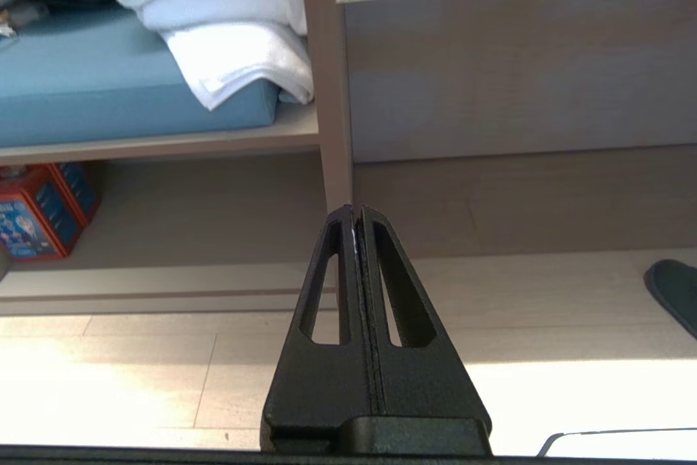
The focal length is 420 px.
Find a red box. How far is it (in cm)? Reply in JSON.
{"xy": [20, 205], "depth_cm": 87.6}
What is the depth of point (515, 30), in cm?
98.4
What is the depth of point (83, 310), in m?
0.939
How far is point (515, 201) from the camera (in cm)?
106.6
